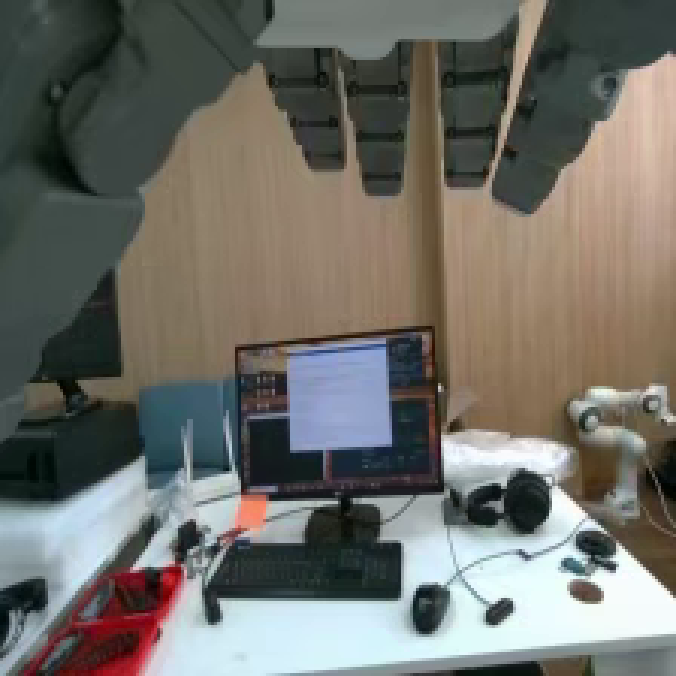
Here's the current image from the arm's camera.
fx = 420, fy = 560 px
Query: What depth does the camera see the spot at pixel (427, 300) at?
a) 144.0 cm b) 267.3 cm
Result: b) 267.3 cm
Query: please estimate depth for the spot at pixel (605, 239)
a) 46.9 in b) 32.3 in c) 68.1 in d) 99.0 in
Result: d) 99.0 in
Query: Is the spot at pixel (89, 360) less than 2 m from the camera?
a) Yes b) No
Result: a) Yes
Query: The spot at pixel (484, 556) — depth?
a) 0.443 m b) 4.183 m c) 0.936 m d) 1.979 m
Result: c) 0.936 m
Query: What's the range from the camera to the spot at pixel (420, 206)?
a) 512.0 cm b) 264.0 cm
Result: b) 264.0 cm
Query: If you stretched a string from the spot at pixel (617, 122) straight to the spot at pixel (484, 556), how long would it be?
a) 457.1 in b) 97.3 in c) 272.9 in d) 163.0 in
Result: b) 97.3 in
